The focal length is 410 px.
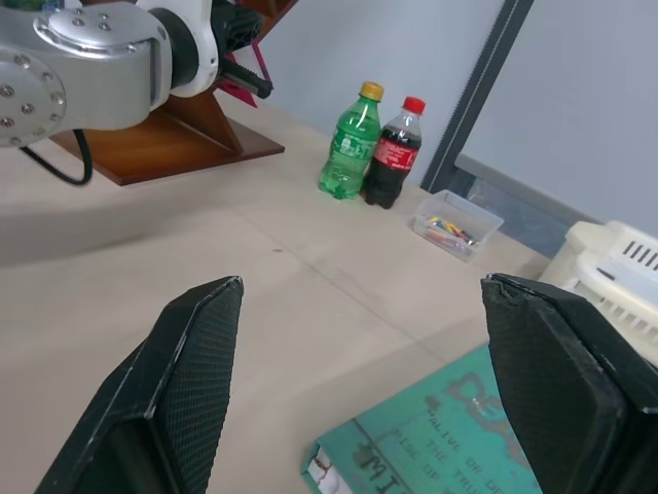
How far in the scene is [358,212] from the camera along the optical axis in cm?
54.2

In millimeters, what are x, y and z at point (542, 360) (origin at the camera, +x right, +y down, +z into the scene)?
(39, 21, 71)

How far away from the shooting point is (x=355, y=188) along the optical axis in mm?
552

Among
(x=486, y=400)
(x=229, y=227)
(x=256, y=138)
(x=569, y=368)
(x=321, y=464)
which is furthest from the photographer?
(x=256, y=138)

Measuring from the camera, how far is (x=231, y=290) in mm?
97

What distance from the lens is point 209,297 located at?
0.084 m

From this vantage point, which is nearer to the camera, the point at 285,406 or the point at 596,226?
the point at 285,406

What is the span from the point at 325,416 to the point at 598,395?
222mm

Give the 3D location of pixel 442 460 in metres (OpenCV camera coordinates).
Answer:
(0.066, 0.119, 0.221)

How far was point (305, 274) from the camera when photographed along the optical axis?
386 millimetres

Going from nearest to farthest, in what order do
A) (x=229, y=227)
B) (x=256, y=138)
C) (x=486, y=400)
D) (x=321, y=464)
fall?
(x=321, y=464), (x=486, y=400), (x=229, y=227), (x=256, y=138)

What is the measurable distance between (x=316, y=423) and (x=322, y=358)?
5.5 centimetres

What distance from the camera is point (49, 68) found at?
0.206 m

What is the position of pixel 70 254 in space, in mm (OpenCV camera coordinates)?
(-195, 7, 308)

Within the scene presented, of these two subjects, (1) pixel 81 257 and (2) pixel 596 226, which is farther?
(2) pixel 596 226

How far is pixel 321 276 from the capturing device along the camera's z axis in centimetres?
39.1

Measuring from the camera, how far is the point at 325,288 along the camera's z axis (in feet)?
1.235

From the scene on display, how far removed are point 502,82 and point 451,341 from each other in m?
0.660

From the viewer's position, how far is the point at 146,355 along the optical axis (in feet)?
0.217

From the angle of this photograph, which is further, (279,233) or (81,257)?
(279,233)

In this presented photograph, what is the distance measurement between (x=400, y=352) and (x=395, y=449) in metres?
0.118

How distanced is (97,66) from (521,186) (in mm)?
795

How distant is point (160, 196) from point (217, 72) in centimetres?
17.6
